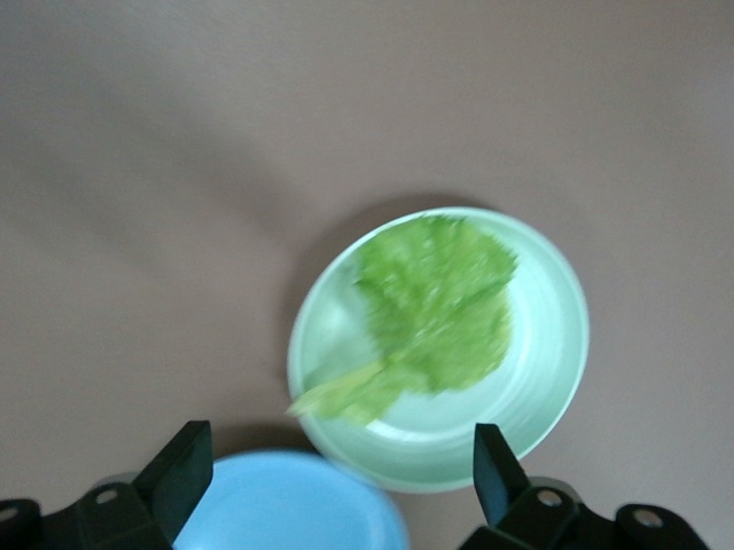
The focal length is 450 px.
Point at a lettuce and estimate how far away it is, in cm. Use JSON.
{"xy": [434, 275], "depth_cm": 27.9}
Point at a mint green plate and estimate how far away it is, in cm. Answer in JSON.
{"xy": [416, 449], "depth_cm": 32.0}
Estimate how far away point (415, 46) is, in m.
0.26
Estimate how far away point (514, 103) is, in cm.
27.9
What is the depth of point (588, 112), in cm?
28.7
